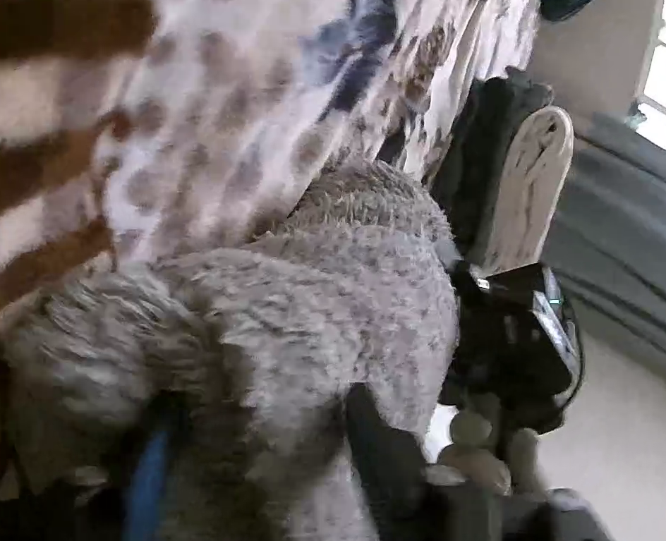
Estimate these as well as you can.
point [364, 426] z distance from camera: 0.097 meters
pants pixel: [271, 336]
